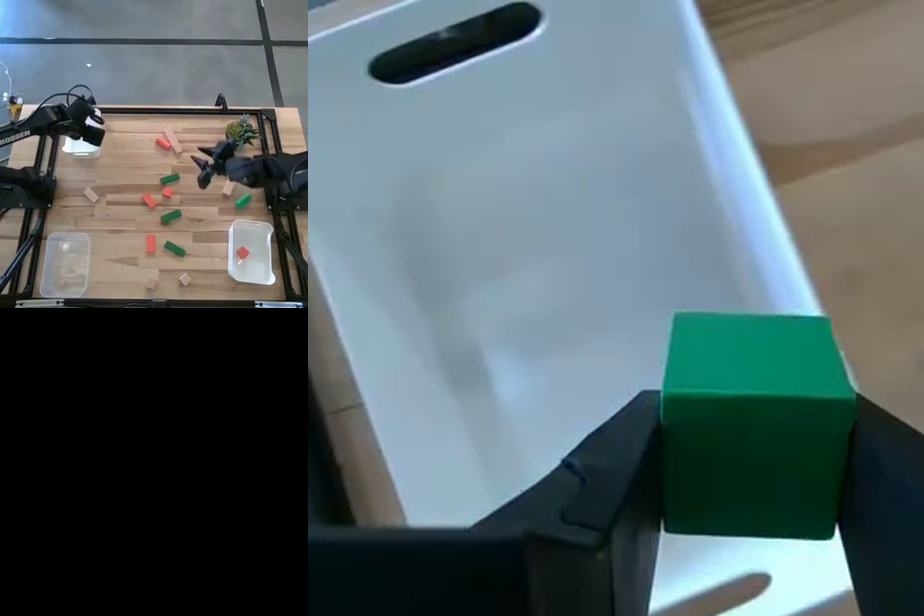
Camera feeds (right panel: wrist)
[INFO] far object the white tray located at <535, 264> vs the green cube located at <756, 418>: The white tray.
